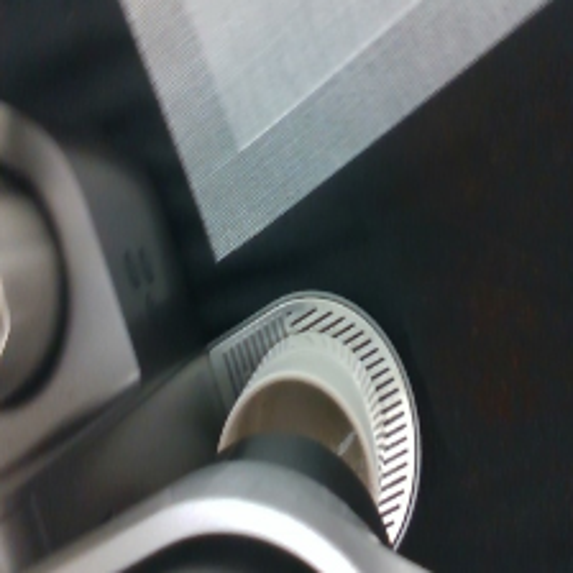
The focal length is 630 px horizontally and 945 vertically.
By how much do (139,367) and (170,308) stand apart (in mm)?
72

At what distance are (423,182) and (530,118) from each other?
0.251ft

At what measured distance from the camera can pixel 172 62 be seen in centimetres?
47.0

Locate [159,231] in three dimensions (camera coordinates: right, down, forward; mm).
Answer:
(-96, -26, 442)

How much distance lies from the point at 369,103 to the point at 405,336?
0.115 metres

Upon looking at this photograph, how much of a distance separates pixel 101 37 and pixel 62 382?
0.666 ft

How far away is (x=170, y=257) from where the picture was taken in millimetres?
447

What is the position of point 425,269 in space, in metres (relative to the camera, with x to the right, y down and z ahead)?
(0.093, -0.008, 0.451)

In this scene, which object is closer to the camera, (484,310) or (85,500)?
(85,500)

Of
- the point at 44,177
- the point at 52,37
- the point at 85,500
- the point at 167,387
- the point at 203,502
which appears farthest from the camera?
the point at 52,37

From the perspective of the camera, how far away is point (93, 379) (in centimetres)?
34.8

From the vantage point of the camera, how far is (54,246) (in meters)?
0.348

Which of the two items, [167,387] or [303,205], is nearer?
[167,387]

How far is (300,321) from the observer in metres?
0.444

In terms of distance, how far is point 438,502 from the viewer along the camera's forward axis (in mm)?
459

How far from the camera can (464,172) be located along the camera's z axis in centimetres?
44.4

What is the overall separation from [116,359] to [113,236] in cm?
5.1

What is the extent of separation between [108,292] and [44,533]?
0.402 ft

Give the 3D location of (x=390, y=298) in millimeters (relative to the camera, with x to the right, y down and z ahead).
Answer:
(69, 5, 456)

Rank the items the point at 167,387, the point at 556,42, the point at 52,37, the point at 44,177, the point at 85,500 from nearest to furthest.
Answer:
the point at 85,500
the point at 44,177
the point at 167,387
the point at 556,42
the point at 52,37

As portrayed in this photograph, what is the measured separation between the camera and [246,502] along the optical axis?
18.2cm

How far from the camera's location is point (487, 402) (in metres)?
0.450

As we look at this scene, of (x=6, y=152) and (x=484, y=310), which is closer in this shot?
(x=6, y=152)
